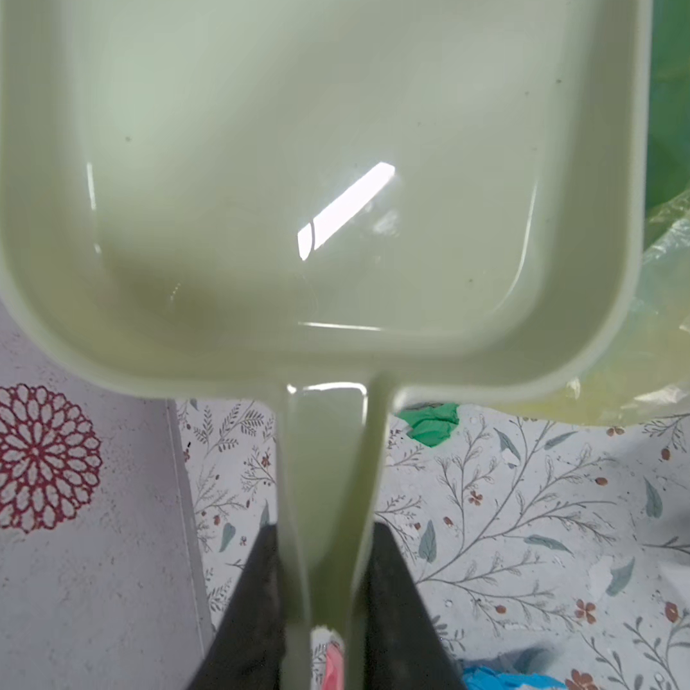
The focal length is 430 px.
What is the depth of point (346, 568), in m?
0.08
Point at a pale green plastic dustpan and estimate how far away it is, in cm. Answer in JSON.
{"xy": [315, 129], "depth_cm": 9.2}
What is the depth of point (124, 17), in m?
0.08
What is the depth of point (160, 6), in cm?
8.3
